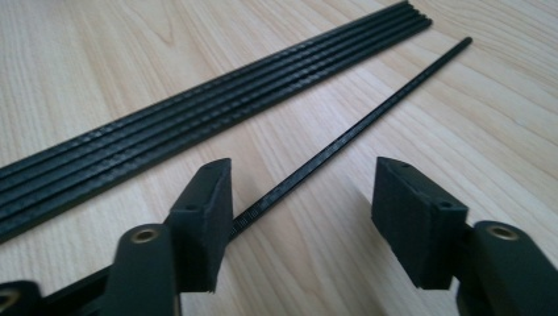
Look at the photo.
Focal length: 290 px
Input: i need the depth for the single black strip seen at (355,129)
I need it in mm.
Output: 125 mm
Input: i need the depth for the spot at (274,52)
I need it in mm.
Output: 149 mm
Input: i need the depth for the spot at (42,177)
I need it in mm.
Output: 115 mm
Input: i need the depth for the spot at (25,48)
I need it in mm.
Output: 157 mm
